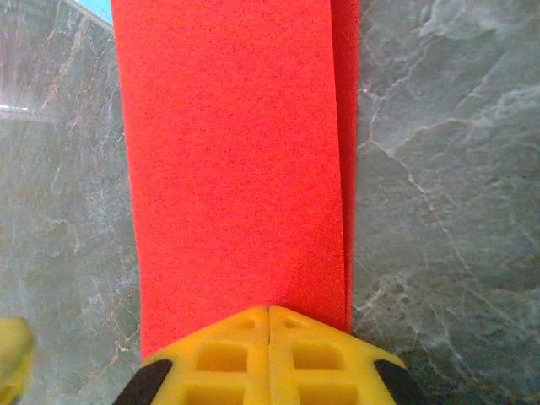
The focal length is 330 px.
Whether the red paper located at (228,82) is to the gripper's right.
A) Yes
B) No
B)
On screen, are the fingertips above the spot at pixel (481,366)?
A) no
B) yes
B)
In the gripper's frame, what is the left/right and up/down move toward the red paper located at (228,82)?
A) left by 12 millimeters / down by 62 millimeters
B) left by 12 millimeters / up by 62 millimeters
B)
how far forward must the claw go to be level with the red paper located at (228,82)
22 millimeters
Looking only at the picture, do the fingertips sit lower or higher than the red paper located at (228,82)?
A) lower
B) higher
A)
